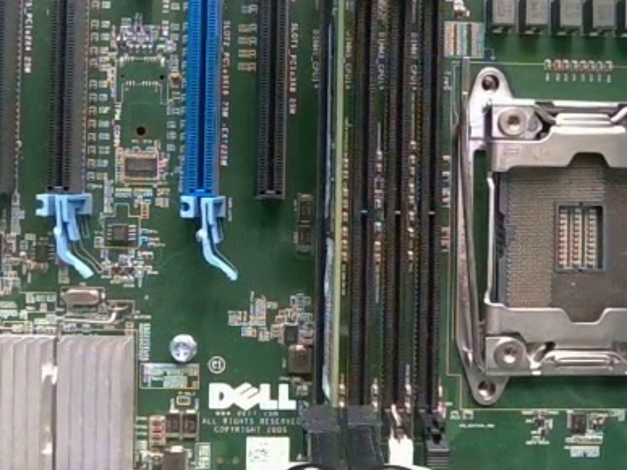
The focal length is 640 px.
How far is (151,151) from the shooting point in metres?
0.195

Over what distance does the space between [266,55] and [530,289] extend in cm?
10.8

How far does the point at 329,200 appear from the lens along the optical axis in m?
0.196

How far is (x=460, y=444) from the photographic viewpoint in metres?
0.204

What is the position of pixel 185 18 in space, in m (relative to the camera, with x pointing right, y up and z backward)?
(-0.040, 0.067, -0.193)

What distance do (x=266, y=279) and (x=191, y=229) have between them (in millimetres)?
28

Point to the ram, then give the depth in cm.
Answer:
(329, 164), 19.5 cm

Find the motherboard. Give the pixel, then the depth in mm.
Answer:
(149,263), 197 mm

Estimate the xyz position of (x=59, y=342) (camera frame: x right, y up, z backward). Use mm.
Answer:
(-76, -32, -192)

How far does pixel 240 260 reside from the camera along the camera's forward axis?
0.651 feet

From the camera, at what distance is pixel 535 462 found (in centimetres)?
20.6

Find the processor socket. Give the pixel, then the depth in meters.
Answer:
(580, 230), 0.199 meters

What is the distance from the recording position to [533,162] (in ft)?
0.629

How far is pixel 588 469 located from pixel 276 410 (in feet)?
0.330

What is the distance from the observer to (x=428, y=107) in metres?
0.195

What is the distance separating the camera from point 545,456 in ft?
0.675

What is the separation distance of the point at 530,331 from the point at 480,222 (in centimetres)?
3.6
